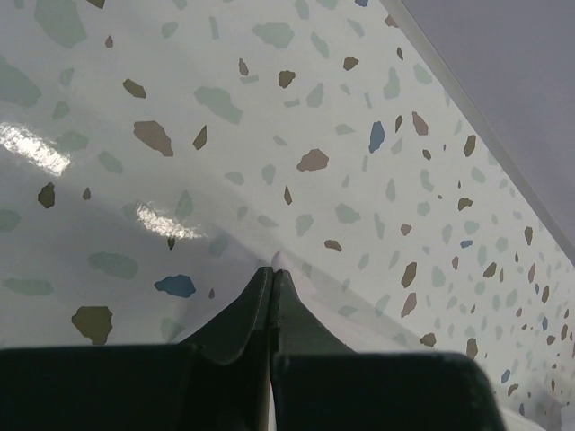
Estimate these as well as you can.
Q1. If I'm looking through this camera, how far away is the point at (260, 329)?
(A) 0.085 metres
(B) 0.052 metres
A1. (A) 0.085 metres

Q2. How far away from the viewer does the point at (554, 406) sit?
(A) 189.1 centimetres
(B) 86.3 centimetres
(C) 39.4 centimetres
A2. (C) 39.4 centimetres

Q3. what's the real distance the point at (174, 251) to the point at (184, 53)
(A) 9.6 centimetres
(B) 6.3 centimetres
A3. (A) 9.6 centimetres

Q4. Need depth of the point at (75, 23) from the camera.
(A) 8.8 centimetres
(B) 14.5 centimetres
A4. (B) 14.5 centimetres

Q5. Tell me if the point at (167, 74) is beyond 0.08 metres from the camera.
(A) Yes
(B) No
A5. (A) Yes

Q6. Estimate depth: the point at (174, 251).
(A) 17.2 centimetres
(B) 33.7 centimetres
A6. (A) 17.2 centimetres

